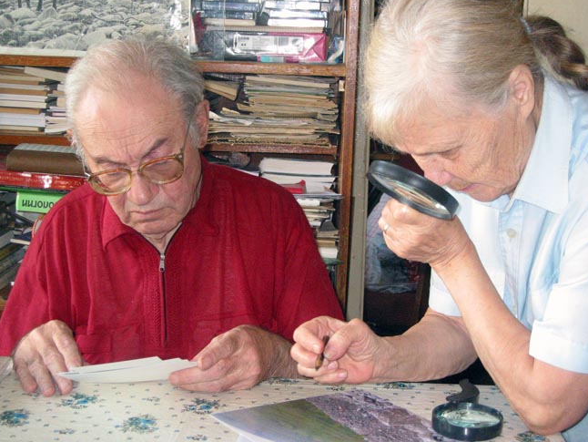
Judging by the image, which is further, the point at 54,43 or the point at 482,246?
the point at 54,43

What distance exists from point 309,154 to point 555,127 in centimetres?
169

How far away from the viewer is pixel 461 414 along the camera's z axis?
121cm

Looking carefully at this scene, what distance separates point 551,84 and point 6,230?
2.06 m

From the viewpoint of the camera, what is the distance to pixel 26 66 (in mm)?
2610

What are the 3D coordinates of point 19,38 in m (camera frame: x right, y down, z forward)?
(-0.97, -0.64, 2.57)

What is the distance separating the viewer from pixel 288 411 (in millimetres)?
1243

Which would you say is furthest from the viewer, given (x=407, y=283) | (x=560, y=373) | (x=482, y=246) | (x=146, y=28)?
(x=407, y=283)

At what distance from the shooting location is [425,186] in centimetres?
115

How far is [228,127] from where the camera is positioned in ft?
8.51

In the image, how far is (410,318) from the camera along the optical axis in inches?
118

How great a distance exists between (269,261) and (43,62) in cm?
126

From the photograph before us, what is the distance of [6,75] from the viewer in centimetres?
263

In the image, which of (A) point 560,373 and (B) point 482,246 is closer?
(A) point 560,373

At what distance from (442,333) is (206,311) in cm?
58

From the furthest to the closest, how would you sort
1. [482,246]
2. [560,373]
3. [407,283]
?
[407,283]
[482,246]
[560,373]

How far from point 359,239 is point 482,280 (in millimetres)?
1660

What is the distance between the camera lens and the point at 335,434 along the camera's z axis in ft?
3.77

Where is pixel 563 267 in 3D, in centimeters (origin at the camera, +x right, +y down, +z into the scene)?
(43, 7, 115)

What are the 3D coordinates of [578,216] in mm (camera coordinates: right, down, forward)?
(451, -7, 1151)

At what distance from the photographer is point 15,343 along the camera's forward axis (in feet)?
5.52

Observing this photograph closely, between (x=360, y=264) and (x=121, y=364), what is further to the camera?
(x=360, y=264)

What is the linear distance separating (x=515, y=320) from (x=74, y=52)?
1.93 m
